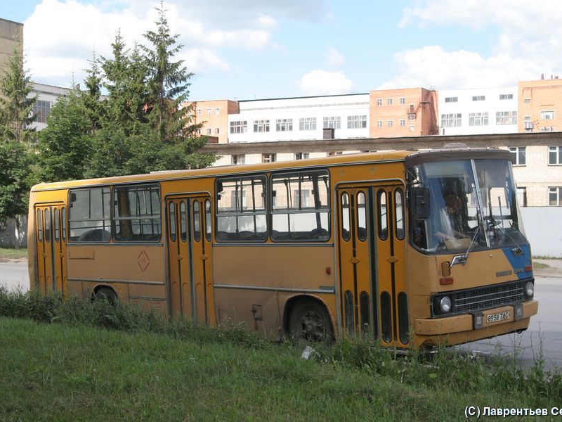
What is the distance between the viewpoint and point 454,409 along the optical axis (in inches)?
225

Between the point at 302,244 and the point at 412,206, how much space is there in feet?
6.67

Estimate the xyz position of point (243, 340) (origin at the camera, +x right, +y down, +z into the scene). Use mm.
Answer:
(-505, 1743, 9265)

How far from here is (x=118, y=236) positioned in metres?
13.8

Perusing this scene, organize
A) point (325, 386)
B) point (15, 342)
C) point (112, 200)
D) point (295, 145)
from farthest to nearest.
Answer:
point (295, 145), point (112, 200), point (15, 342), point (325, 386)

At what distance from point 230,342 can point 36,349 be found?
250 cm

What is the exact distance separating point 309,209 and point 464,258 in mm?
2444

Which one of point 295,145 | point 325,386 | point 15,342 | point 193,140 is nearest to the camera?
point 325,386

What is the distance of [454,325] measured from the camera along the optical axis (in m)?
8.59

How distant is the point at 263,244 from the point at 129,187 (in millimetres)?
3968

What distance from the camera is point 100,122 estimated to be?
45132mm

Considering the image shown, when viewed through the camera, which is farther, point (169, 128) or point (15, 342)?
point (169, 128)

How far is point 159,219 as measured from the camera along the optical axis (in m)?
12.8

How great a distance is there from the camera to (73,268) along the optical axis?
14.9 m

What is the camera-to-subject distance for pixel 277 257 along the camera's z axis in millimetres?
10609

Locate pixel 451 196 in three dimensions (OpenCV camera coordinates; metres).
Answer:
(2.24, -0.19, 9.06)

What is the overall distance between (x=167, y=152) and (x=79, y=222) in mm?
22601

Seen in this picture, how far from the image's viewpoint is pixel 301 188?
1051cm

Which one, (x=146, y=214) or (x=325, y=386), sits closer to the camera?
(x=325, y=386)

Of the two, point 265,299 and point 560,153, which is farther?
point 560,153

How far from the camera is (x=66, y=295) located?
1405 centimetres

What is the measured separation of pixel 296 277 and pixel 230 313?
169 cm

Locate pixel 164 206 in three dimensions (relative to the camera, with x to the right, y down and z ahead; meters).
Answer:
(-2.15, -0.08, 12.76)
